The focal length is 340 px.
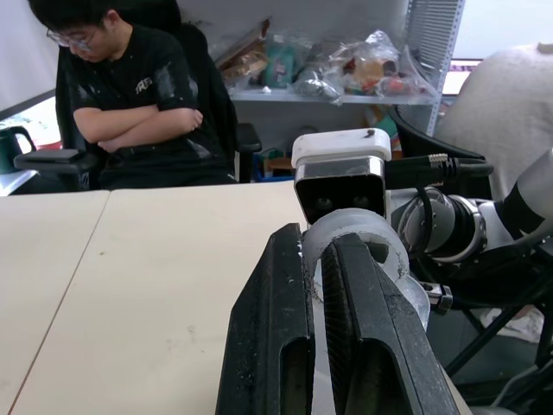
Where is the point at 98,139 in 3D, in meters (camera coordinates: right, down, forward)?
(-0.527, -0.205, 0.990)

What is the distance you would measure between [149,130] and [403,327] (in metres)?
1.019

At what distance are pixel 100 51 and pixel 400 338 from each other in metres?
1.095

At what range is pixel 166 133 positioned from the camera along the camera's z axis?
97.7cm

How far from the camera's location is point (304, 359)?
0.198 feet

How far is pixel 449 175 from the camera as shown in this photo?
0.624 feet

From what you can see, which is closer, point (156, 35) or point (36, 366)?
point (36, 366)

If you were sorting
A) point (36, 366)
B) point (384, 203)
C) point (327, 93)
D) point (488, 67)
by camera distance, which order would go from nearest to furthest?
point (384, 203) → point (36, 366) → point (488, 67) → point (327, 93)

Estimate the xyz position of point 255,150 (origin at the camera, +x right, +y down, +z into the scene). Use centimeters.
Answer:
(-7.0, -18.2, 106.1)

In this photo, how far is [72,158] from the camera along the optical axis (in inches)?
35.66

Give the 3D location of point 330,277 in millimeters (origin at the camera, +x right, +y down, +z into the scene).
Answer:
(12, 16, 78)

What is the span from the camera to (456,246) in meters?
0.306

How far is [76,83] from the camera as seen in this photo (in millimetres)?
974

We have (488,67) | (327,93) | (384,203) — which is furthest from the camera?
(327,93)

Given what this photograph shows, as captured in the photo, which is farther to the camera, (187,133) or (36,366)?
(187,133)

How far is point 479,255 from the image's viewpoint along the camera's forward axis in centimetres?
31.5

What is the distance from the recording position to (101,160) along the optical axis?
102.8 centimetres

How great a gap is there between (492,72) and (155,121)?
90.9cm

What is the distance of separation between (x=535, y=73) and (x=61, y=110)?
1340mm

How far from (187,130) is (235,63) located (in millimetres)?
545

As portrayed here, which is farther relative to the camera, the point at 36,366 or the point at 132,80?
the point at 132,80

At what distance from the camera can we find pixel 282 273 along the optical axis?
72mm

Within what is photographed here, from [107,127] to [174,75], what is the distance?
0.801 feet
